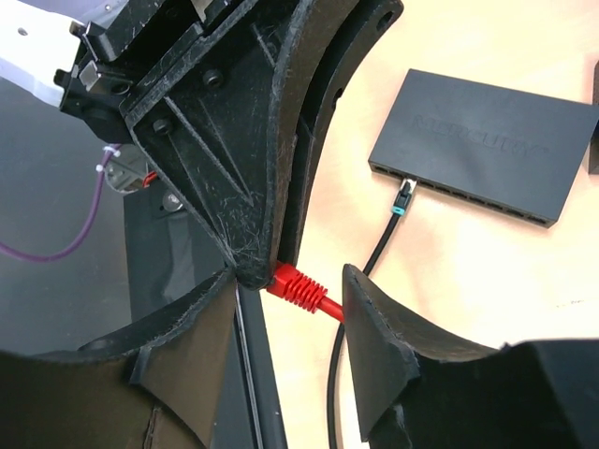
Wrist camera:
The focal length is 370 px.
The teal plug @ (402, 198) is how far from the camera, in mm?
329 millimeters
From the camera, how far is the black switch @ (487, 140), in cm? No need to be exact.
31 centimeters
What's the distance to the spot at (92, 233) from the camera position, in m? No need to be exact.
0.46 meters
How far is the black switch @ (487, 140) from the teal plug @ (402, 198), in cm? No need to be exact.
8 centimeters
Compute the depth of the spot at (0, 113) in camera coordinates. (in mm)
590 millimeters
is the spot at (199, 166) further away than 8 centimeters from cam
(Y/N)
Y
